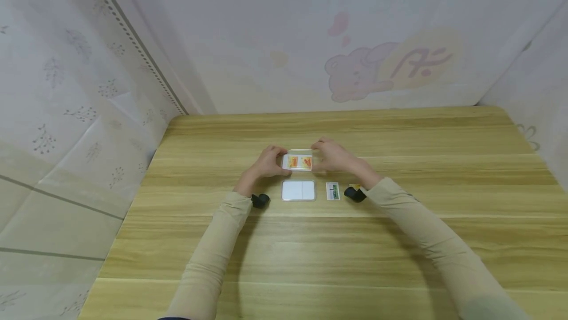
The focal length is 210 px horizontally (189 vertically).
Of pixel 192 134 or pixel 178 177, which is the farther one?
pixel 192 134

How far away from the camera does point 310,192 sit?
49.3 centimetres

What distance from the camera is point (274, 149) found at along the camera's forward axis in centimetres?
51.8

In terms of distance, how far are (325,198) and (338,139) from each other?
0.196 meters

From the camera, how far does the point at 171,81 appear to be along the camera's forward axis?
0.536 meters

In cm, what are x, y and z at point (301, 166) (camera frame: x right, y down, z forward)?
(2.9, 2.0, 53.2)

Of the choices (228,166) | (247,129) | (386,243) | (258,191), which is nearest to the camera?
(386,243)

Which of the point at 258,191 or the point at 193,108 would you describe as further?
the point at 193,108

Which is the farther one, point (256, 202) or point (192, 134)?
point (192, 134)

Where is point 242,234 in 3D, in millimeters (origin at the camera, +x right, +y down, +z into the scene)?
(-105, 182, 457)

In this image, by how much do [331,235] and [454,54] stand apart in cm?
52.9

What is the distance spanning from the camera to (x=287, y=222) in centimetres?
46.2

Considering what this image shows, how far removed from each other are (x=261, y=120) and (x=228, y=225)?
0.364 metres

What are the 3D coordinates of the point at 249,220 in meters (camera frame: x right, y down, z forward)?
(-0.091, 0.152, 0.466)

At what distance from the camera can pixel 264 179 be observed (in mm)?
523

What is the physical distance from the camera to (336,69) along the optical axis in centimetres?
48.5

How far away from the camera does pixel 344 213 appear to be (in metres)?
0.465

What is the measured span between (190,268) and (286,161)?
12.65 inches

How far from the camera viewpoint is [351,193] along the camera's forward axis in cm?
44.6

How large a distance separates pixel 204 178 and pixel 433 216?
496 millimetres

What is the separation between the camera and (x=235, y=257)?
1.417 feet

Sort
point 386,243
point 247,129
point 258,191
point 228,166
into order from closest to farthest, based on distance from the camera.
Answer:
point 386,243, point 258,191, point 228,166, point 247,129

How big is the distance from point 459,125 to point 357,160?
0.374 m
